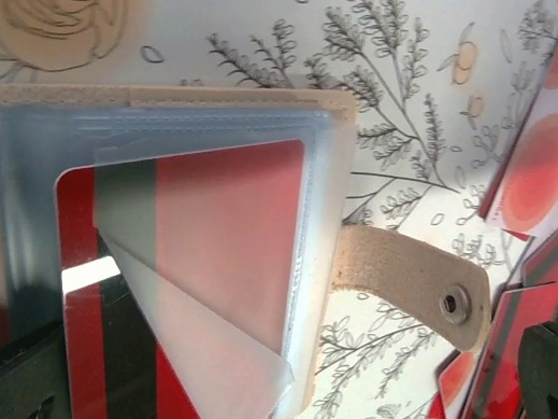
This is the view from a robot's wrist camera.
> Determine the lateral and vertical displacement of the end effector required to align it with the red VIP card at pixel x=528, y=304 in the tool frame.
right: 0.114 m and down: 0.084 m
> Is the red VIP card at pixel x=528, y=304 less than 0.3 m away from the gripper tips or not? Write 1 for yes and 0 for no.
1
